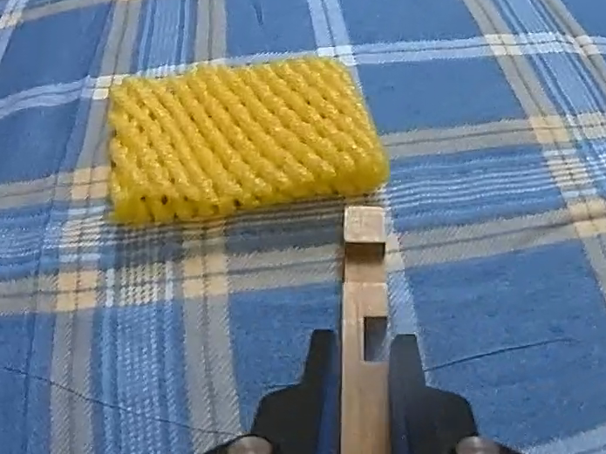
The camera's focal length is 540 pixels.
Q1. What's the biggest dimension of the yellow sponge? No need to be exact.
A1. I'd say 77 millimetres.

